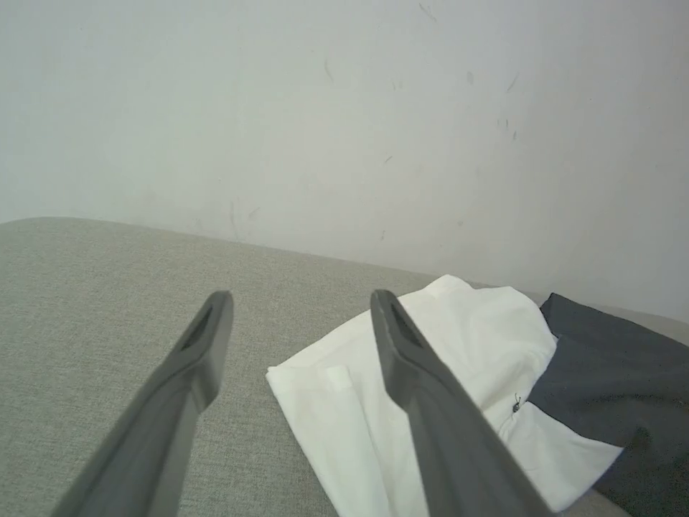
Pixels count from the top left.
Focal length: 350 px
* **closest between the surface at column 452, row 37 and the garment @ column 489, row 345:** The garment @ column 489, row 345.
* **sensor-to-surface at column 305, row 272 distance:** 16.5 inches.
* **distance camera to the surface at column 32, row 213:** 22.3 inches.
